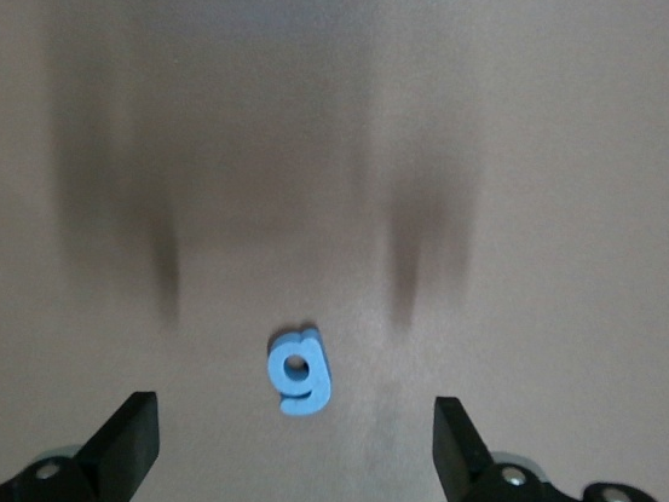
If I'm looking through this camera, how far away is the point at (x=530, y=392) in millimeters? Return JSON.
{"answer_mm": 197}
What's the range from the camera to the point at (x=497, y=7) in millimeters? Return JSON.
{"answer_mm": 163}
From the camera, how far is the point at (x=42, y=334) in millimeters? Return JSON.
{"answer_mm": 192}
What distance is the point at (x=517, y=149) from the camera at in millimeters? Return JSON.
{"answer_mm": 174}
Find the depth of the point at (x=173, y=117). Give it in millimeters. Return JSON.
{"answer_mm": 172}
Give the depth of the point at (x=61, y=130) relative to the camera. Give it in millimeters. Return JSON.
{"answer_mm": 173}
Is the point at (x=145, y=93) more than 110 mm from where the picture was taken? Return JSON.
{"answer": true}
